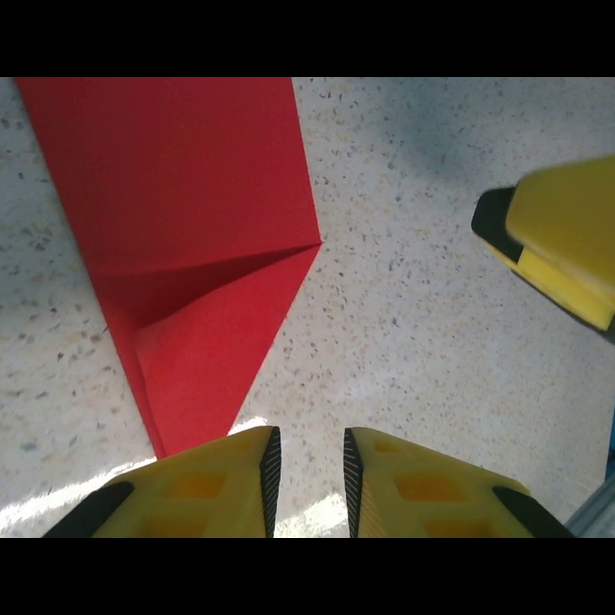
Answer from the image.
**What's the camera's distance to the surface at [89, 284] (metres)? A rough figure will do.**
0.13

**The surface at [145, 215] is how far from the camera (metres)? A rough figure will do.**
0.13

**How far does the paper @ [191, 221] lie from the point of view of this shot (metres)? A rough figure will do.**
0.14

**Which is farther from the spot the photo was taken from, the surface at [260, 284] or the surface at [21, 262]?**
surface at [260, 284]

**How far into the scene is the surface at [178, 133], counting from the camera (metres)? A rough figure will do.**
0.13

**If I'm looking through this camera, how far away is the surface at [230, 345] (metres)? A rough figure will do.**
0.16

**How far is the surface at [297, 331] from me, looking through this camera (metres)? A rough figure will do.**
0.18

